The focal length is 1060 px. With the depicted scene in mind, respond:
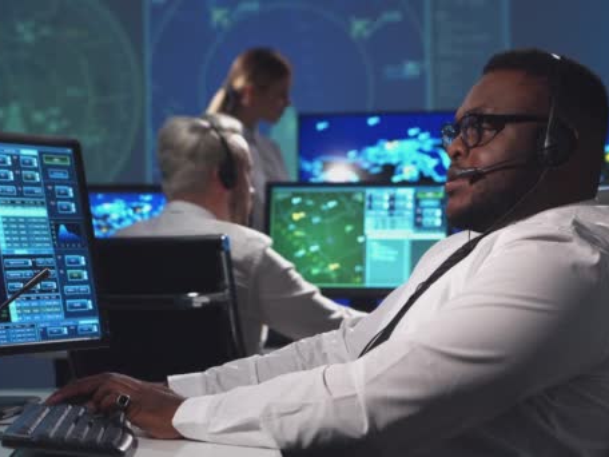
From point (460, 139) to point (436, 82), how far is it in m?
4.09

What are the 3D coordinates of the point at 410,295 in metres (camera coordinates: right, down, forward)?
(0.15, 0.10, 1.52)

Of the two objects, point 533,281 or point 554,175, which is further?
point 554,175

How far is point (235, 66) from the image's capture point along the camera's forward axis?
3892mm

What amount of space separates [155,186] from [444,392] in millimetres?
2421

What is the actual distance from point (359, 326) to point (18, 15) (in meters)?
4.56

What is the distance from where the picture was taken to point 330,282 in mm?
3102

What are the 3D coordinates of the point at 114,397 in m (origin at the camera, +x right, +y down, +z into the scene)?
(-0.24, 0.22, 1.35)

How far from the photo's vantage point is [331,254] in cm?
310

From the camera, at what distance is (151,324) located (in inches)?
84.6

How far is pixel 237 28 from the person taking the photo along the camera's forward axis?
5.62m

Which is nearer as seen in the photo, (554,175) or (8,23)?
(554,175)

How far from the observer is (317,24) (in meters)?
5.58

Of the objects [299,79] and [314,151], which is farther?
[299,79]

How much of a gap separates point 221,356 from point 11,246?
2.17 feet

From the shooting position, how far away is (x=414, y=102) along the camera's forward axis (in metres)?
5.52

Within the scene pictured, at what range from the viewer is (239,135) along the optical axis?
2708mm

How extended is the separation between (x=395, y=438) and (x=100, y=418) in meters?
0.37

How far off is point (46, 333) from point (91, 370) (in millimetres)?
599

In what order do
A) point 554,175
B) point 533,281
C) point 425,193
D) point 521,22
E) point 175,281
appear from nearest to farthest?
point 533,281 → point 554,175 → point 175,281 → point 425,193 → point 521,22

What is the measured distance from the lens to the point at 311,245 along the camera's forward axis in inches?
123

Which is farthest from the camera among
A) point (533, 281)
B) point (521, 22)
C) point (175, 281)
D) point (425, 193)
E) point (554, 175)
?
point (521, 22)

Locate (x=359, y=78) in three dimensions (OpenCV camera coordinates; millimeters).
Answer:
(290, -787, 5567)
